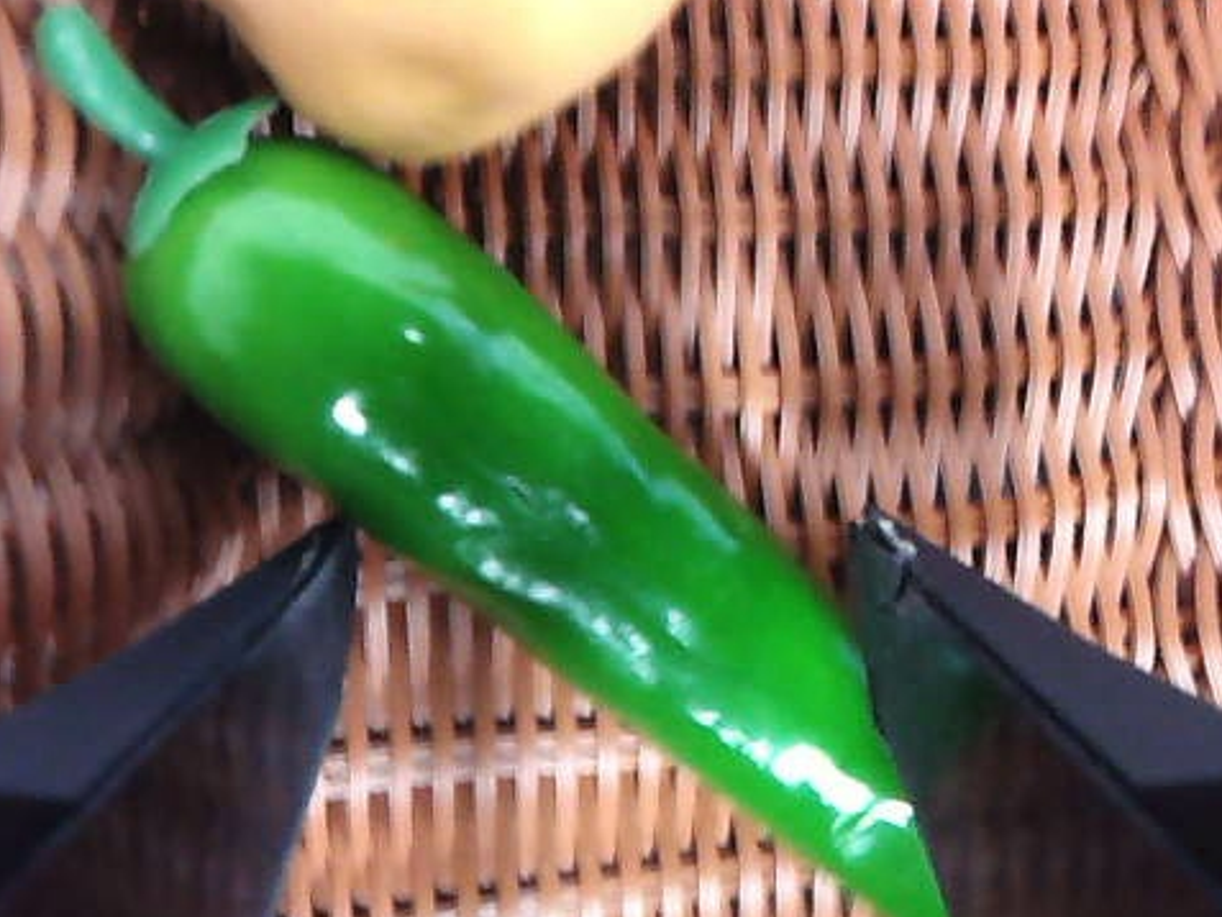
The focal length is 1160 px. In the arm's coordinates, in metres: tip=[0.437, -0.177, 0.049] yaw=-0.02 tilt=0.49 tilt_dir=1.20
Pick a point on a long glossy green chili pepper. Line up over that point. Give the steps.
Long glossy green chili pepper: at (503, 482)
Where the gripper would land: (607, 551)
Offset right in the picture ≈ -0.013 m
Offset up in the picture ≈ 0.009 m
Picture right, in the arm's axes = (cos(yaw), sin(yaw)) = (cos(-0.02), sin(-0.02)) = (1.000, -0.020)
Picture up, in the arm's axes = (-sin(yaw), cos(yaw)) = (0.020, 1.000)
Move = offset right * picture right + offset up * picture up = -0.013 * (1.000, -0.020) + 0.009 * (0.020, 1.000) = (-0.013, 0.009) m
Target = tip + move = (0.437, -0.177) + (-0.013, 0.009) = (0.424, -0.168) m
Length of the move = sqrt((-0.013)^2 + 0.009^2) = 0.016 m
Already lined up (within 0.02 m)? 0.016 < 0.02, so yes
